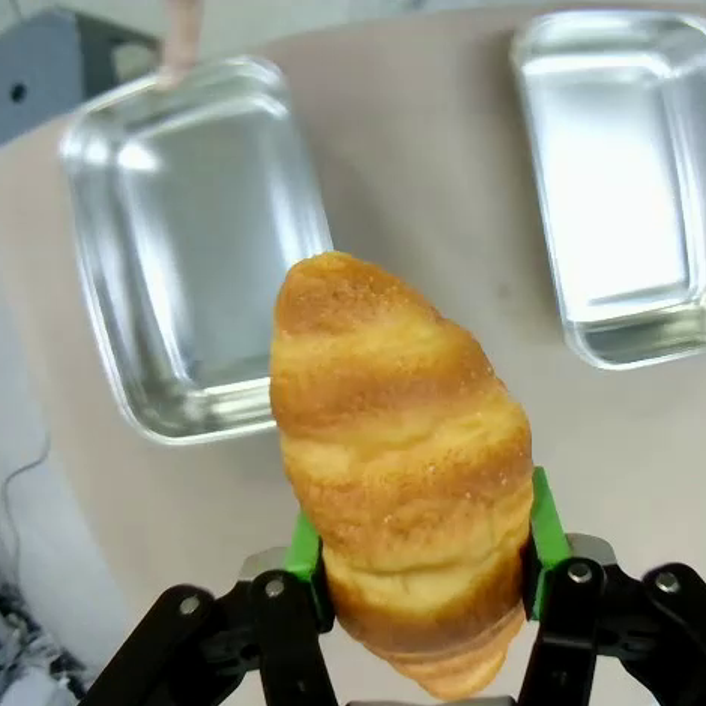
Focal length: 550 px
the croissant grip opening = 55mm
